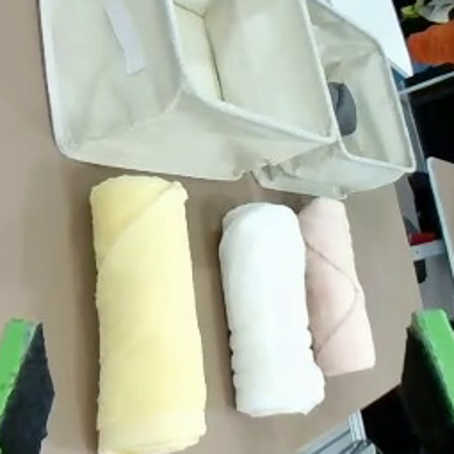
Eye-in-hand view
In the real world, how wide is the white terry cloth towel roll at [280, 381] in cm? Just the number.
8
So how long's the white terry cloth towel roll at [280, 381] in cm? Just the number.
20
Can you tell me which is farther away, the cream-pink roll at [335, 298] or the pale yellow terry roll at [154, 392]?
cream-pink roll
